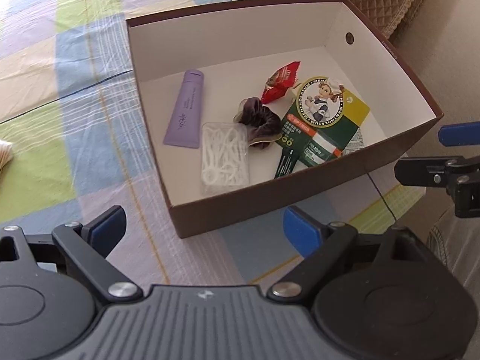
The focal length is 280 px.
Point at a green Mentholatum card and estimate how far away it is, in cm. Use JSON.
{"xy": [319, 120], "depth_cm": 33.1}
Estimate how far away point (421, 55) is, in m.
0.630
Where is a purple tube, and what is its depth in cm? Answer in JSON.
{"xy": [184, 109], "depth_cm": 35.9}
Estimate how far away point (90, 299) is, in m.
0.054
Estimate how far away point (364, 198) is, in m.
0.321
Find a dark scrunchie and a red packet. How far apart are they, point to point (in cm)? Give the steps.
Dark scrunchie: at (257, 120), depth ≈ 34.3 cm
Red packet: at (280, 81), depth ≈ 35.4 cm
Gap across the image ≈ 6.4 cm
Depth gap = 35.4 − 34.3 = 1.1 cm
Distance = √(gap across the image² + depth gap²) = √(6.4² + 1.1²) = 6.5 cm
